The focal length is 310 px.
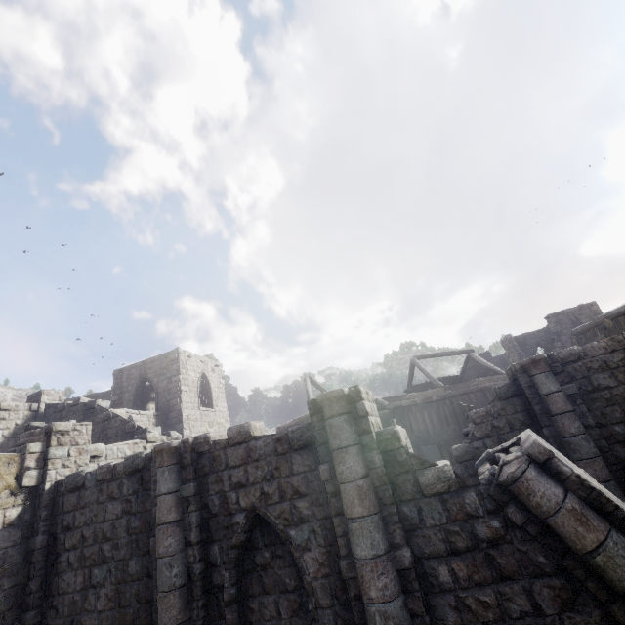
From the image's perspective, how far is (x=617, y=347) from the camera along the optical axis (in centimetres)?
963

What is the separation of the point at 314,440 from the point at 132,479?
554 cm

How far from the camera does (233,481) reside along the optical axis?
24.6ft

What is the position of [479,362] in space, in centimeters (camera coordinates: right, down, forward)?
(1325, 400, 2486)

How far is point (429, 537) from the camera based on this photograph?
5801mm

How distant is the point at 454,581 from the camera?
548 cm

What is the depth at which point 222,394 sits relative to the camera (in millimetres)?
27359

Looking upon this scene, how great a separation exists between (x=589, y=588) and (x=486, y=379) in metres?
18.1

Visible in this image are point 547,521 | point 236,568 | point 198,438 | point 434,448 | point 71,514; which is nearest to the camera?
point 547,521

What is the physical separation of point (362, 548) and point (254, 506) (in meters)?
2.70

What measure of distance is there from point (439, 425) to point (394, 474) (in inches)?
627

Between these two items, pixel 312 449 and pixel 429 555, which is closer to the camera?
pixel 429 555

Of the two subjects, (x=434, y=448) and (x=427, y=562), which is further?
(x=434, y=448)

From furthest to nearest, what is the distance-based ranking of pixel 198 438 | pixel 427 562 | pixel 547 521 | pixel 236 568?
1. pixel 198 438
2. pixel 236 568
3. pixel 427 562
4. pixel 547 521

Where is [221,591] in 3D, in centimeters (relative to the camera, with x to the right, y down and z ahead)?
(-199, 608, 682)

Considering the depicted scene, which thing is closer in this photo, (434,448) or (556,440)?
(556,440)

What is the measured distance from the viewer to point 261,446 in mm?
7531

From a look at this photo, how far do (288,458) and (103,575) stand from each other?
5.89 metres

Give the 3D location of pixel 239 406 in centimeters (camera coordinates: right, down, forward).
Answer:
(-1468, 1902, 6306)

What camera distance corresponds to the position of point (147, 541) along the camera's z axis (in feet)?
25.7

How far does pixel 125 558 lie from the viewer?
311 inches

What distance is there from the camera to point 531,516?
5316mm

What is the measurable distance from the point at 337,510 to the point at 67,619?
7.88 meters
